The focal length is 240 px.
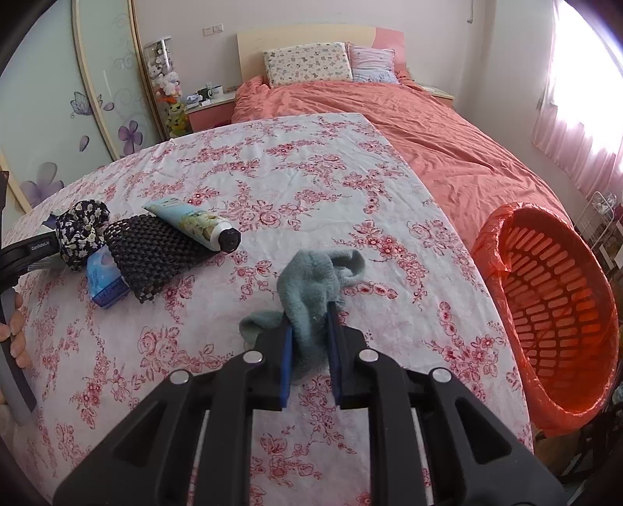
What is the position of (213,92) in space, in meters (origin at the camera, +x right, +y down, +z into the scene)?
(-0.810, -1.357, 1.545)

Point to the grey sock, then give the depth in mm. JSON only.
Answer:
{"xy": [311, 288], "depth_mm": 120}

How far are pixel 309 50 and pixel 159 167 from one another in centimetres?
186.6

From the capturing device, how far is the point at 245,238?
17.6 cm

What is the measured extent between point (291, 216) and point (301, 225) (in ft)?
0.044

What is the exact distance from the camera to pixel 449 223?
0.589 feet

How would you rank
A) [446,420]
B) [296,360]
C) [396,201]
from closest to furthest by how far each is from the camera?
[446,420]
[296,360]
[396,201]

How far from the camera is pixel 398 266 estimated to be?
155mm

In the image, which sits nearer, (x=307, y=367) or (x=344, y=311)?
(x=307, y=367)

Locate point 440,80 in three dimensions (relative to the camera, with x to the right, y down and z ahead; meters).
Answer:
(1.432, -1.912, 1.824)

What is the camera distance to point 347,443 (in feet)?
0.294

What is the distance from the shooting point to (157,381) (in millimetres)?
107

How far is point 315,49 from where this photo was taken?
1378 mm

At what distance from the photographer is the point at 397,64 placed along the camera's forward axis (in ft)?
5.138

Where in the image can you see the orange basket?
(560, 311)

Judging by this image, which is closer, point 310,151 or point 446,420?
point 446,420

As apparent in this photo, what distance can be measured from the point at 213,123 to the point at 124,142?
725 mm

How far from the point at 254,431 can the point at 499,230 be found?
259 mm

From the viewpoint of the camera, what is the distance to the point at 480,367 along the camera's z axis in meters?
0.106
